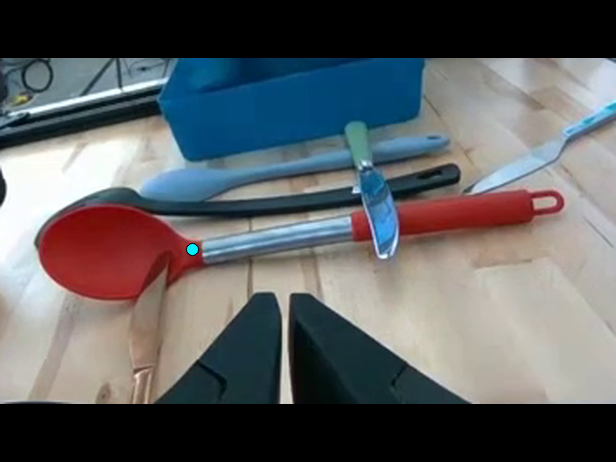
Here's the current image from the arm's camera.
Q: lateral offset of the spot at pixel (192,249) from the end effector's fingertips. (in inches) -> Left by 1.5 inches.
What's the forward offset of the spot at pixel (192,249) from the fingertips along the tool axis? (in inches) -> 10.6 inches.
